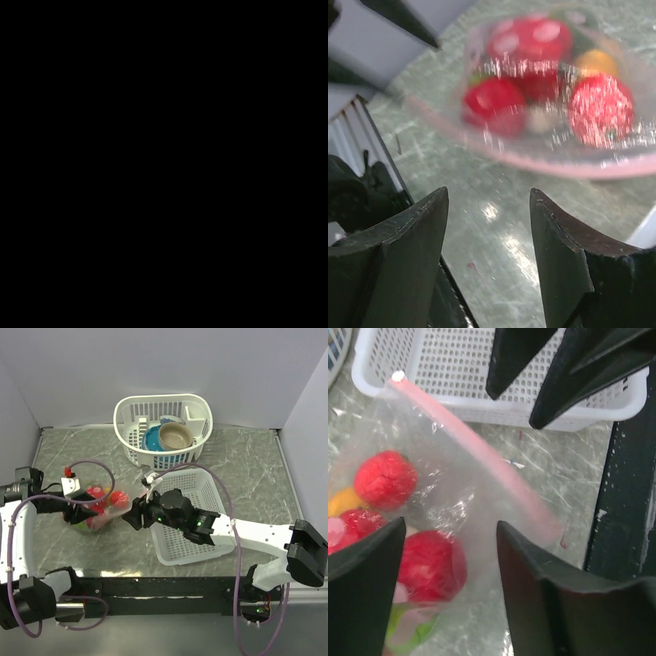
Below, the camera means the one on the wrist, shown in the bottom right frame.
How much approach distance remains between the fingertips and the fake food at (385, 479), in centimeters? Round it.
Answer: 11 cm
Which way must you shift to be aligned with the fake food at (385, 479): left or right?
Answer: Left
